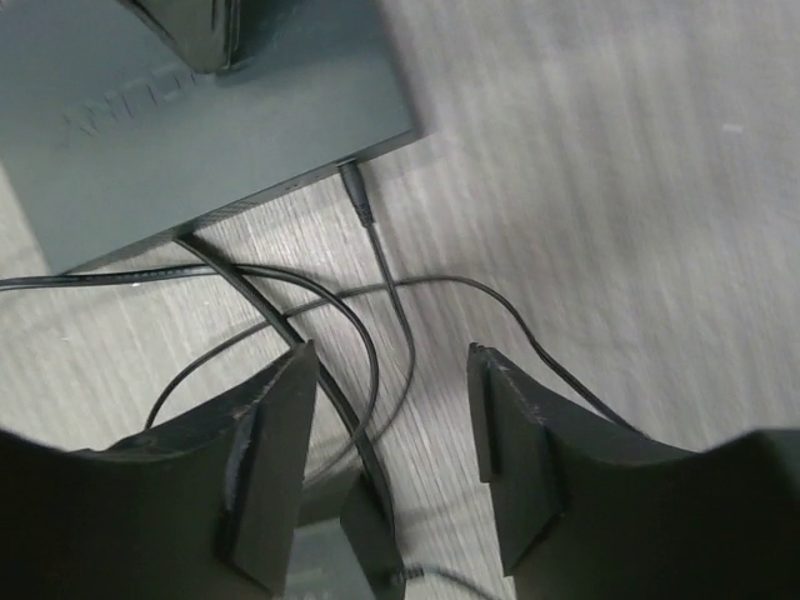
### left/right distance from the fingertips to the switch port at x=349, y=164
My estimate is 0.7 inches to the left.

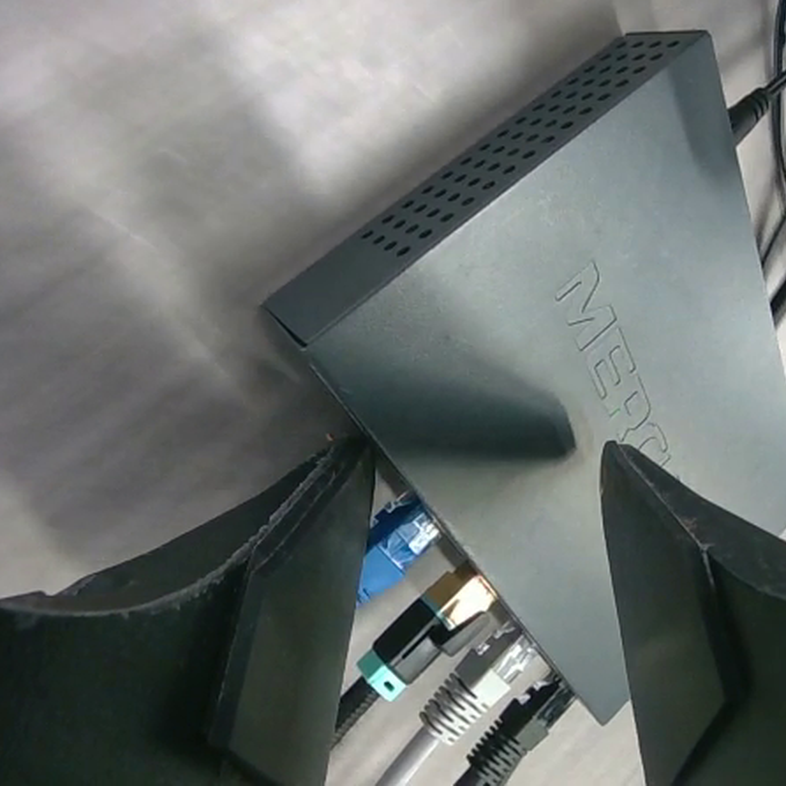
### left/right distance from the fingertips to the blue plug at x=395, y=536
My estimate is 0.7 inches to the left.

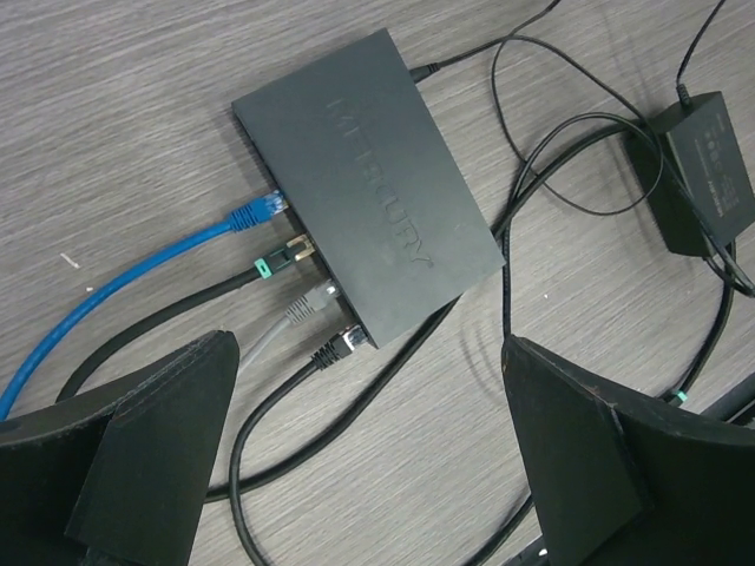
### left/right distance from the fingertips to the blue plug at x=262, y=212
My estimate is 2.4 inches to the left.

